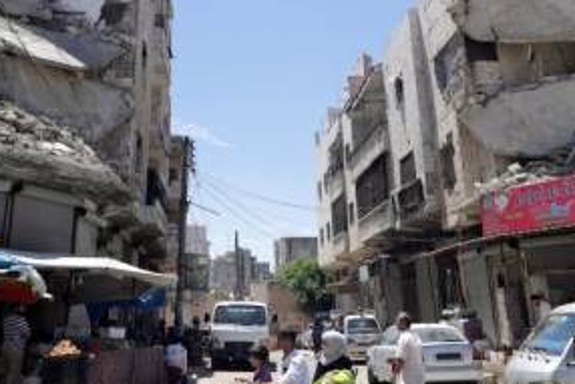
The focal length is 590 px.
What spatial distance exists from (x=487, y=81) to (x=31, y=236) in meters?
15.2

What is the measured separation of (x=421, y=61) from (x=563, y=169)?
9492 millimetres

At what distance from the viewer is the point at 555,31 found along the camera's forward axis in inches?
754

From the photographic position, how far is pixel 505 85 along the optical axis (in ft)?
64.4

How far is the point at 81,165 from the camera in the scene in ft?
53.0

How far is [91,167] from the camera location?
16.5 metres

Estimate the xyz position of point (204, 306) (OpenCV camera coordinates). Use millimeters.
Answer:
(-7671, 10135, 55347)

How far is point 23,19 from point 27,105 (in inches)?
178

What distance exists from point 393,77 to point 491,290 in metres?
11.5

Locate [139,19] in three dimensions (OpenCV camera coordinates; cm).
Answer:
(-584, -682, 2236)

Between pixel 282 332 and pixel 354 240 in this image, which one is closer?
pixel 282 332

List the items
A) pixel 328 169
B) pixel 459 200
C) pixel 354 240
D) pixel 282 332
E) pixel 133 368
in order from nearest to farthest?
pixel 282 332 → pixel 133 368 → pixel 459 200 → pixel 354 240 → pixel 328 169

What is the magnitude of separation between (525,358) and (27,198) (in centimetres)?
1213

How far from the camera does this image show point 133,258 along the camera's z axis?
86.3ft

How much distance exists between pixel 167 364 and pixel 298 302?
136 feet

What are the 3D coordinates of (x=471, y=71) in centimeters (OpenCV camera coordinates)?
(630, -420, 2036)

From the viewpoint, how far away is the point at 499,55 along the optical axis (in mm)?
20771

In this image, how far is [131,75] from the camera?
808 inches

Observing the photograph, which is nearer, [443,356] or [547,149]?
[443,356]

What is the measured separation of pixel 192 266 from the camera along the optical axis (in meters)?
46.1

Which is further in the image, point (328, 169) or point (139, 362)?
point (328, 169)

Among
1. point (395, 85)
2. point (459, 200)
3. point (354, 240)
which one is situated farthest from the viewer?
point (354, 240)

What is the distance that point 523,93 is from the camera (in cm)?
1883
